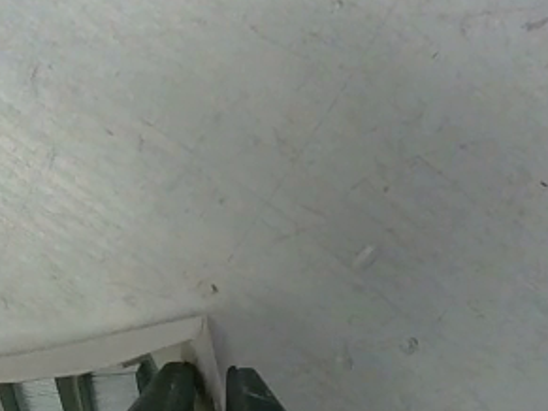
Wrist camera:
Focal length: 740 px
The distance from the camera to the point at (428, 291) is 5.9 inches.
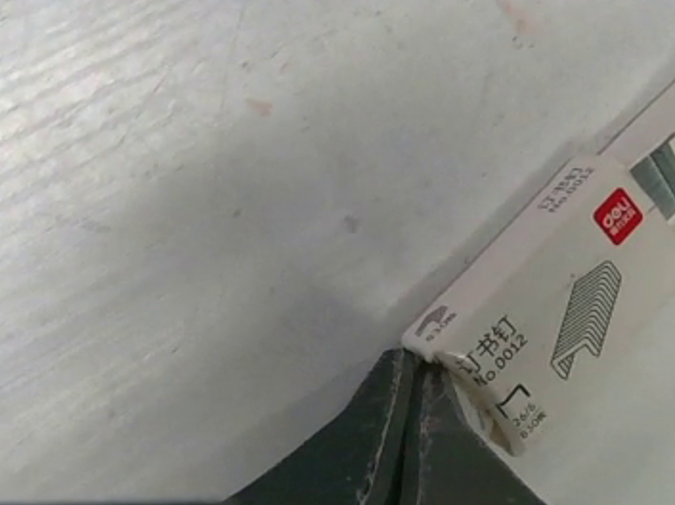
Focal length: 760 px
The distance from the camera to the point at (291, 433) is 5.9 inches.
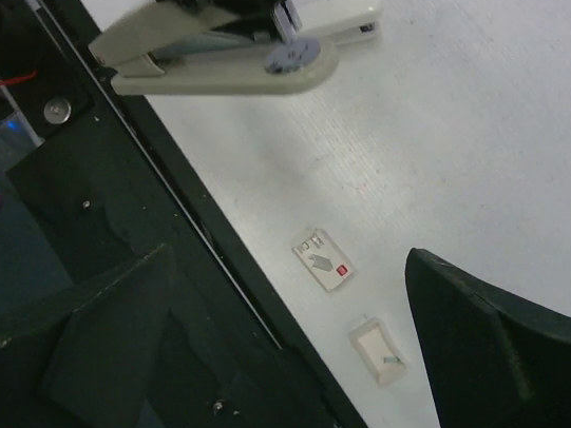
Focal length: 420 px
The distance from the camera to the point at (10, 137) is 18.0 inches.
